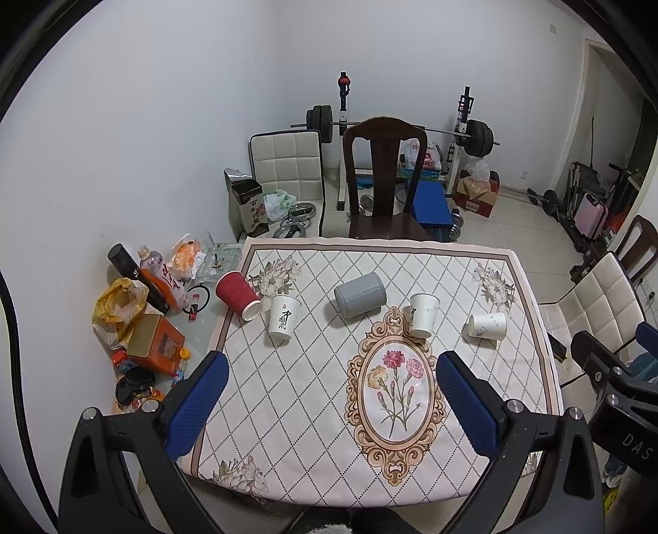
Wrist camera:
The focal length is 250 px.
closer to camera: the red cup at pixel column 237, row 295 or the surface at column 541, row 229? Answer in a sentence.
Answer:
The red cup at pixel column 237, row 295 is the nearer one.
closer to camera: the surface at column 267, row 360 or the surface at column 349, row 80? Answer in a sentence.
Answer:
The surface at column 267, row 360 is the nearer one.
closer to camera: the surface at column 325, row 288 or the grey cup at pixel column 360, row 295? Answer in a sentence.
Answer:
The grey cup at pixel column 360, row 295 is the nearer one.
